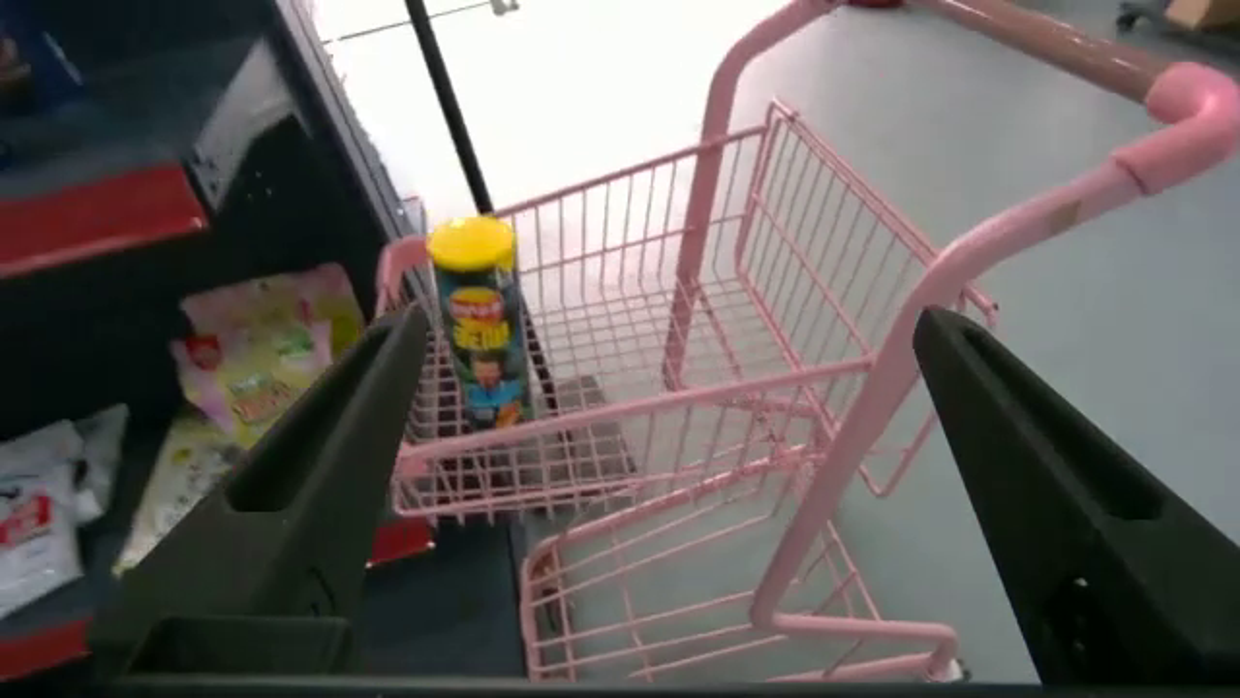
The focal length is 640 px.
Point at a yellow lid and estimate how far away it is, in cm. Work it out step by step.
Position in the image: (471, 243)
Edge pixels: (427, 245), (514, 245)
Size in pixels = 514 - 427 = 87 px
True size ≈ 6.8 cm
Depth = focal length * true size / size in pixels = 640 * 6.8 / 87 = 50.0 cm
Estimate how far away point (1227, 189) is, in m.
1.702
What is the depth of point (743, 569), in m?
1.082
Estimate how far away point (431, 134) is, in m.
2.387
